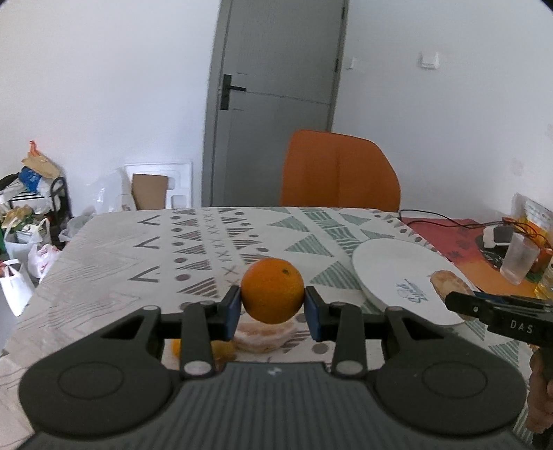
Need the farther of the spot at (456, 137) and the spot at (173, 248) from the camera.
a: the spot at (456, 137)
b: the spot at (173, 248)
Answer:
a
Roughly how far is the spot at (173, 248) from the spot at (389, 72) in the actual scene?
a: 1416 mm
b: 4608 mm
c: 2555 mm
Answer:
a
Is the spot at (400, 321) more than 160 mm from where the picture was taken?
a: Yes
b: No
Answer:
b
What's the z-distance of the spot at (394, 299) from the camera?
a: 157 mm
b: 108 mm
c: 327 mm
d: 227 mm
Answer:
c
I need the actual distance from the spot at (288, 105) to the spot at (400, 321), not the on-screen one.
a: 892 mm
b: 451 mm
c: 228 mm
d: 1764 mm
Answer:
d
